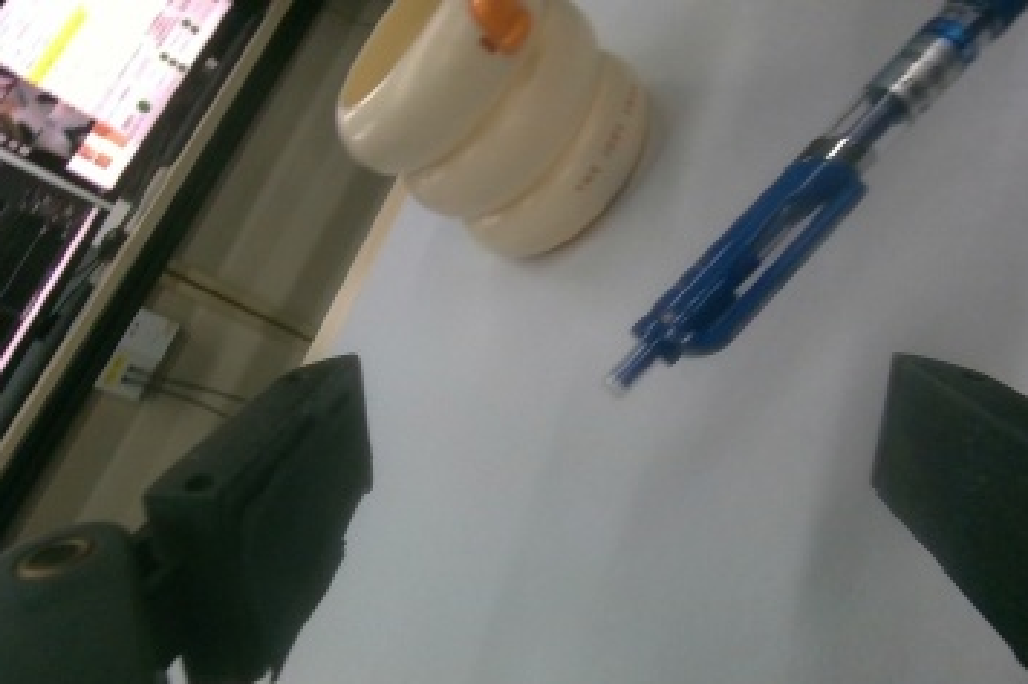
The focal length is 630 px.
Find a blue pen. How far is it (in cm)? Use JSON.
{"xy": [737, 275], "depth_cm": 11.0}
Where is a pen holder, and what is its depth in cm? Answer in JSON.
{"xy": [492, 108], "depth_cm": 22.2}
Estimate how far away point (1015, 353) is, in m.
0.133
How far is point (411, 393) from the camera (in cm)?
30.6
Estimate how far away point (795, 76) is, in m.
0.220
